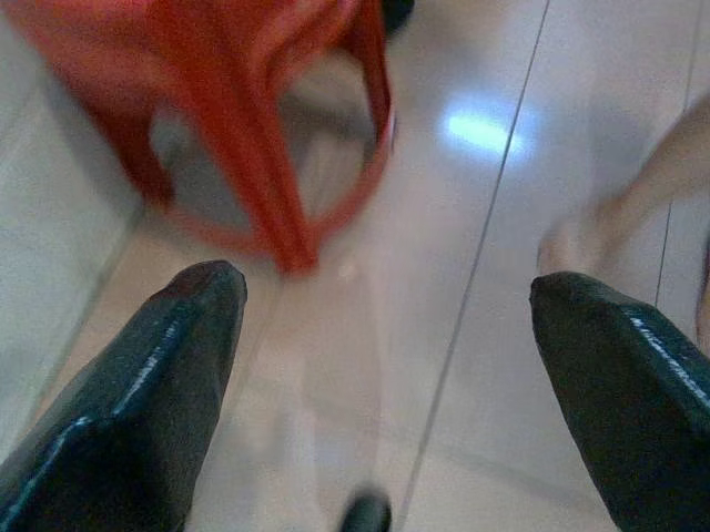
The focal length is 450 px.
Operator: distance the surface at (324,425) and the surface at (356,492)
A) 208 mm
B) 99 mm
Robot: B
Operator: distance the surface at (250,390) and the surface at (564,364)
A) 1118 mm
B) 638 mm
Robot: B
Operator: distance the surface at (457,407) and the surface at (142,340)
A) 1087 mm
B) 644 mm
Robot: B
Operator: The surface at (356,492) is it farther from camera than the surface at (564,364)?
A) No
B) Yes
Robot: B
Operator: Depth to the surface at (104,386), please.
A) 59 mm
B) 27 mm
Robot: A
